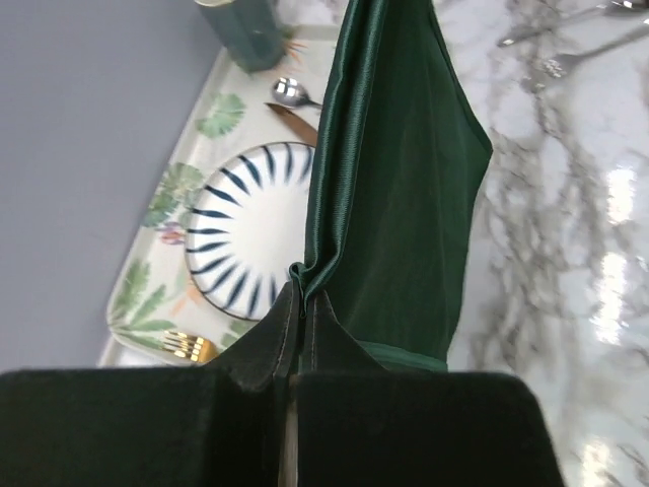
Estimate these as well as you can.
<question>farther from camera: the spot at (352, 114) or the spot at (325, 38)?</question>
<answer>The spot at (325, 38) lies farther out.</answer>
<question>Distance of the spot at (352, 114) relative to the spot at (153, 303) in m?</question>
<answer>roughly 0.378 m</answer>
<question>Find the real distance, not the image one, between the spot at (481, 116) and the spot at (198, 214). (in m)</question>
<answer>That's roughly 0.336 m.</answer>
